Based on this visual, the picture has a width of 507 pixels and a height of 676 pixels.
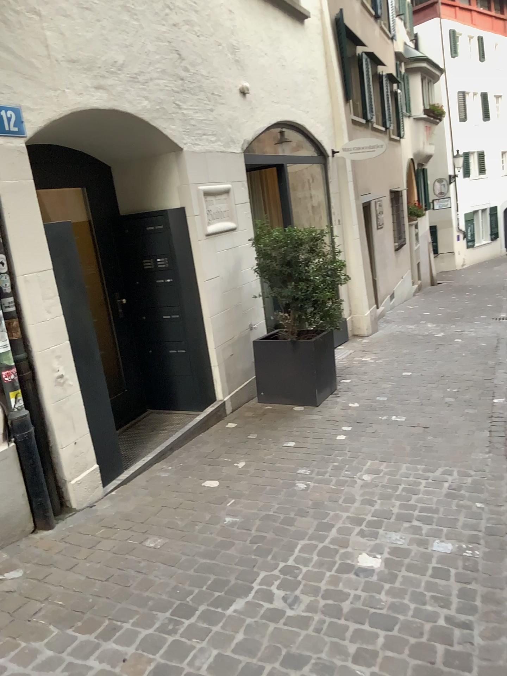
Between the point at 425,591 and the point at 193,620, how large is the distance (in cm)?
97

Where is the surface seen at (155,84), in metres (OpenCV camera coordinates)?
(-0.73, -1.85, 4.13)

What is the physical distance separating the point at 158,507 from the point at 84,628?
107 cm

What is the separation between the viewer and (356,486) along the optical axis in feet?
11.1

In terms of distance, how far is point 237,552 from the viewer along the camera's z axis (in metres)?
2.75

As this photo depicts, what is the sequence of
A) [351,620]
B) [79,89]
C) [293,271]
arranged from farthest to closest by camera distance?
[293,271], [79,89], [351,620]

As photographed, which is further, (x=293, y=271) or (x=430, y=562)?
(x=293, y=271)

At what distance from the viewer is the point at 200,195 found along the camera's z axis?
4.74 metres

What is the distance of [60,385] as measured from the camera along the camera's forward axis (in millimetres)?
3264

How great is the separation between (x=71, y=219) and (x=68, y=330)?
2.58ft

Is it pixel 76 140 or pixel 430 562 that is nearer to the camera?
pixel 430 562

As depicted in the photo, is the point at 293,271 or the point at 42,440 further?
the point at 293,271

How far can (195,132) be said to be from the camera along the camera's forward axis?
4.63 m

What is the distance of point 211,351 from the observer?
15.8ft

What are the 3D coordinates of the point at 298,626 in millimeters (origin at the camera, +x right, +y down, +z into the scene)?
(171, 1129, 2191)

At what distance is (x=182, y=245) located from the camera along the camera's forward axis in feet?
15.0

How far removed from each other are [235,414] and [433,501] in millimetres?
2171

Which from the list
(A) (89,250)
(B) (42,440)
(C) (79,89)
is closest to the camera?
(B) (42,440)

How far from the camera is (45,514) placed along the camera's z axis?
3104 millimetres

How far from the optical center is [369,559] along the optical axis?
8.53 ft

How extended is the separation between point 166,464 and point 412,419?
6.34ft

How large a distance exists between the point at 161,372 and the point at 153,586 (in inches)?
98.1

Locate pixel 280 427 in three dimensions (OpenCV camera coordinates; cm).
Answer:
(20, 74, 452)
